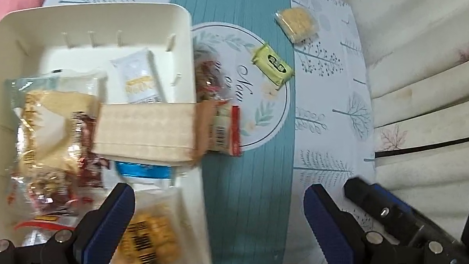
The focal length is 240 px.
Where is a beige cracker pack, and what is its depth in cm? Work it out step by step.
Position in the image: (145, 129)
Edge pixels: (151, 163), (155, 103)
Size in pixels = sqrt((155 - 151)^2 + (163 - 103)^2) = 60 px
Real size ≈ 5.7 cm
Depth = focal length * real size / size in pixels = 240 * 5.7 / 60 = 22.8 cm
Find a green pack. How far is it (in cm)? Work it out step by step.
Position in the image: (271, 63)
Edge pixels: (256, 49), (287, 81)
Size in pixels = sqrt((287 - 256)^2 + (81 - 49)^2) = 45 px
Real size ≈ 7.0 cm
Depth = focal length * real size / size in pixels = 240 * 7.0 / 45 = 37.3 cm
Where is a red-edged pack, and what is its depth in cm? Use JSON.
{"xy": [224, 127], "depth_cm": 31.5}
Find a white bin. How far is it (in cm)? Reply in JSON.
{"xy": [88, 21], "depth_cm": 24.5}
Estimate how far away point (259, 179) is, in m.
0.331
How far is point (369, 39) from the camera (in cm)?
48.7
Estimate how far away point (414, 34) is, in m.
0.358
